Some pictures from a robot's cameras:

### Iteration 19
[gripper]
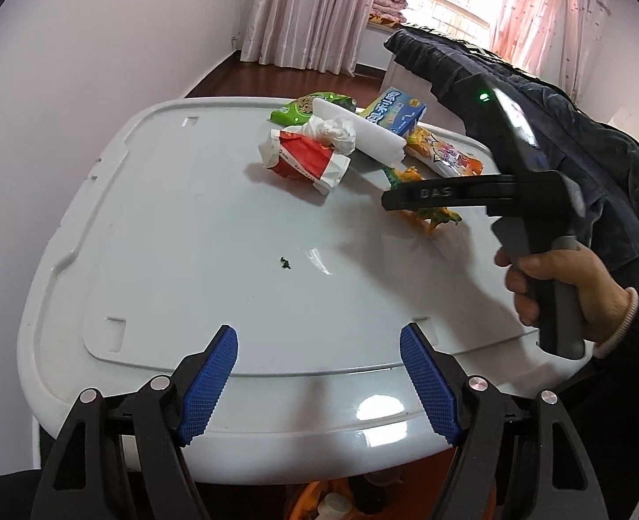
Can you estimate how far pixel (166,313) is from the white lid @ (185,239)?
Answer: 6.4 centimetres
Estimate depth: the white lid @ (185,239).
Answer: 19.6 centimetres
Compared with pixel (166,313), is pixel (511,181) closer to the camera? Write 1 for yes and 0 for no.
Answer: 1
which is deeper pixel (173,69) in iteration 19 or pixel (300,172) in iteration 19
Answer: Pixel (173,69) in iteration 19

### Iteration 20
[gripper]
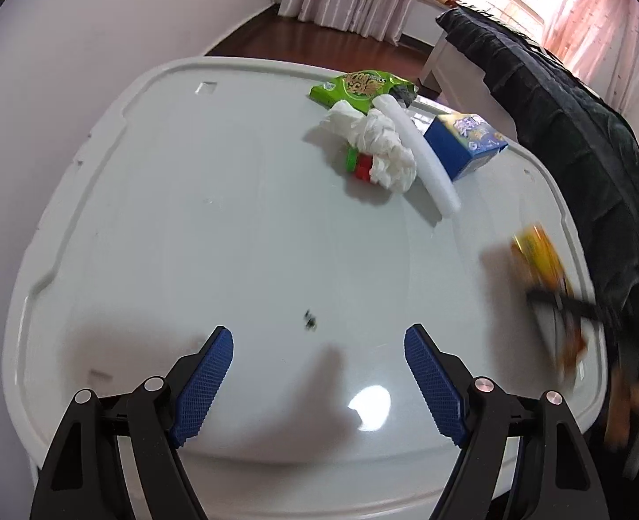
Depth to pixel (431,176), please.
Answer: 19.5 centimetres
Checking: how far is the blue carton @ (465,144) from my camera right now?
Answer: 20.0 centimetres
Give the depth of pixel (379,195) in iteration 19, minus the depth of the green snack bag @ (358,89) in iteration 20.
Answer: 4.5 centimetres
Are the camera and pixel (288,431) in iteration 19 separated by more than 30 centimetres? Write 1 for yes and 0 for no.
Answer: 0
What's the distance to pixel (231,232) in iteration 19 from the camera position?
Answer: 20.9 centimetres
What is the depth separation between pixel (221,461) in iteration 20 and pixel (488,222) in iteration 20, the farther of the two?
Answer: 12.5 centimetres
